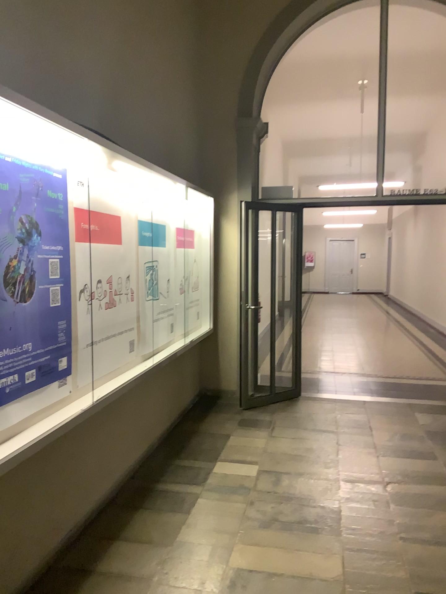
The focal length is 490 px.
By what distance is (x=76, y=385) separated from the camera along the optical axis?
2.63 metres

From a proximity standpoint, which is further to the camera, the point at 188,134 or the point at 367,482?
the point at 188,134

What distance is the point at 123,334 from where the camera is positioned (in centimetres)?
328

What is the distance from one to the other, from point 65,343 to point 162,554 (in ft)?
3.99

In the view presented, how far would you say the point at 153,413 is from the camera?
12.7 ft

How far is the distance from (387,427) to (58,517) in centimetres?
293

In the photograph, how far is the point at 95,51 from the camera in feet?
9.41

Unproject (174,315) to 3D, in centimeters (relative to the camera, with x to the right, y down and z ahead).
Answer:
(-41, 22, 425)

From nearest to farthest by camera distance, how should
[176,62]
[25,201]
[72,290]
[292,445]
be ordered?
[25,201], [72,290], [292,445], [176,62]

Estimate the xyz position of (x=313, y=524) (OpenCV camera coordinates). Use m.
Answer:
(0.53, 1.35, 2.85)

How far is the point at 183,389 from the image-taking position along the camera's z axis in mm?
4672

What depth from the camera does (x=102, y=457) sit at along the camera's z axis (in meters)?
3.05

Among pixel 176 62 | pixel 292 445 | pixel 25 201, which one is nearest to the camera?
pixel 25 201

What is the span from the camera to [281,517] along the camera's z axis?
292 cm

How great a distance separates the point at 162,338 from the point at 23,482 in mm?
1871

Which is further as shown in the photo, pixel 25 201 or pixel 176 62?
pixel 176 62

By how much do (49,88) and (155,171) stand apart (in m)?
1.20

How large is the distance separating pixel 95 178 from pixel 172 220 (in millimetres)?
1331

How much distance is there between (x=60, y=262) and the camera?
246 centimetres

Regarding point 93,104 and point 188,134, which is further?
point 188,134

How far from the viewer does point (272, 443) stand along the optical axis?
13.3 feet

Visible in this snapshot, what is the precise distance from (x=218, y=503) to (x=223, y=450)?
82cm

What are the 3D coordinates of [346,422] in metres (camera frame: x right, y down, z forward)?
(1.13, 1.20, 4.50)
